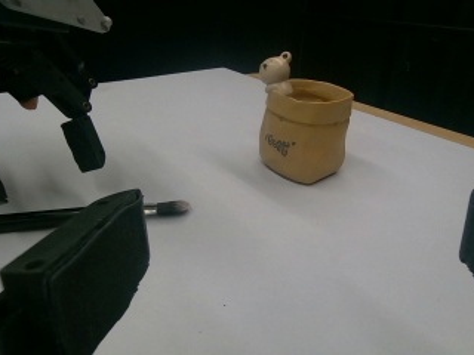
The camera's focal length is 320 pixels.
Q: Calculate the distance from the pot near <305, 133> to the brush near <28, 221>. Tell me briefly.
A: As the crow flies, the pot near <305, 133> to the brush near <28, 221> is 8.5 in.
Q: Before I pick it up, is the pot near <305, 133> wider than 1 in?
A: Yep.
Q: If I'm looking through this camera, how far away is the pot near <305, 133>? Tell me briefly.
A: Seen from the camera, the pot near <305, 133> lies at a depth of 10.7 in.
